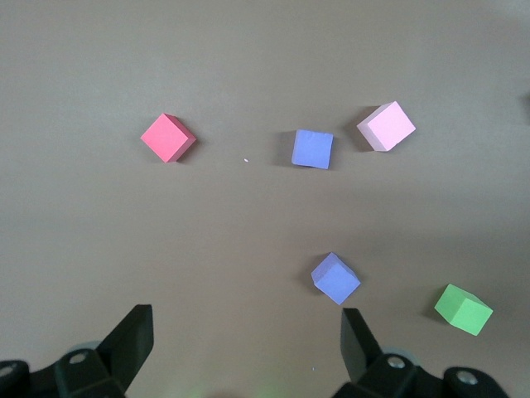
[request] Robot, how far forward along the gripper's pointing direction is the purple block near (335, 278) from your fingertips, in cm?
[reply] around 40.3 centimetres
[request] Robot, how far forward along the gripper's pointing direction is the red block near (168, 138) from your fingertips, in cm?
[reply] around 39.6 centimetres
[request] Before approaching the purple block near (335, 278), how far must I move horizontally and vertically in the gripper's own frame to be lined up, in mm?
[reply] right: 132 millimetres; down: 109 millimetres
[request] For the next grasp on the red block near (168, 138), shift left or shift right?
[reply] left
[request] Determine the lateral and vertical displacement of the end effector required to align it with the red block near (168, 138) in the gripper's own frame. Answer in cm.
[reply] left: 16.0 centimetres; up: 13.7 centimetres
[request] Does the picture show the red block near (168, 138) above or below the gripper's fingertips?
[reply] above
